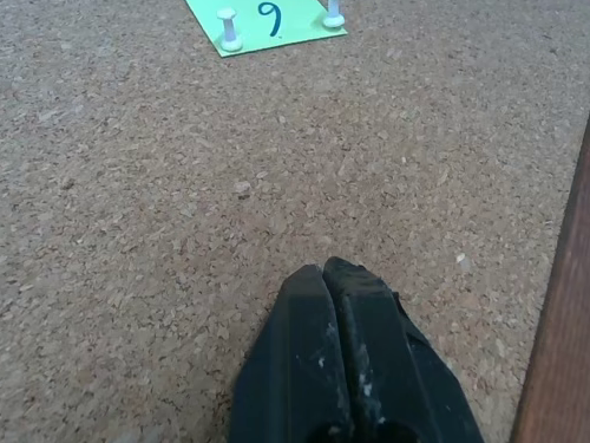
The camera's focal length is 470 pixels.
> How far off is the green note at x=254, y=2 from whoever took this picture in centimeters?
18.3
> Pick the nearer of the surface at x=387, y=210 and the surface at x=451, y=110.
surface at x=387, y=210
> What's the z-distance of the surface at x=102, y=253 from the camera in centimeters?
10.4
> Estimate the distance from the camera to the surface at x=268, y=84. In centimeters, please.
15.1
